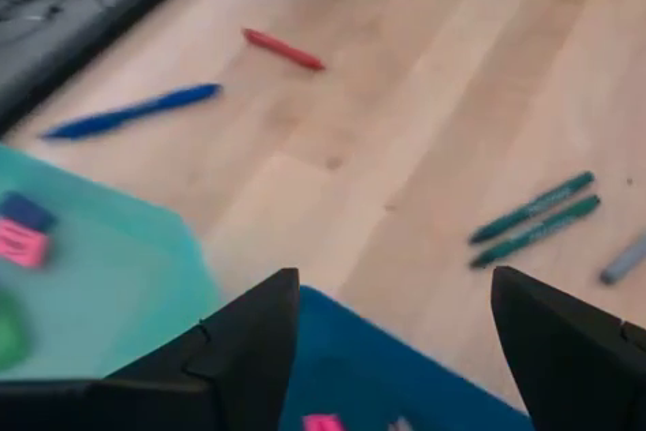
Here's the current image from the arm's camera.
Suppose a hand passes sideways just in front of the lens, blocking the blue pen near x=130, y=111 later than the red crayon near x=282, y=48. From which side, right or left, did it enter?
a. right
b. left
a
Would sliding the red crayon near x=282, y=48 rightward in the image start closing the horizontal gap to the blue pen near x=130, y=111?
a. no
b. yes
a
